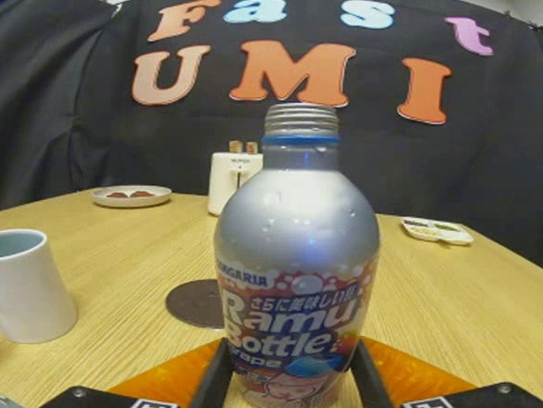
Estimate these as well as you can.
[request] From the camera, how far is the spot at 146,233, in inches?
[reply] 18.1
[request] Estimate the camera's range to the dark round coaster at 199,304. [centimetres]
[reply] 25.1
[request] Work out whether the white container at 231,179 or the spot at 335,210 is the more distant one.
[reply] white container at 231,179
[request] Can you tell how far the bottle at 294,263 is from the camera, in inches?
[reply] 3.5
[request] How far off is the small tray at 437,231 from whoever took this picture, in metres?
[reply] 0.538
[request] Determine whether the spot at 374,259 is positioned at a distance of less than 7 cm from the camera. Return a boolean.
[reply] false
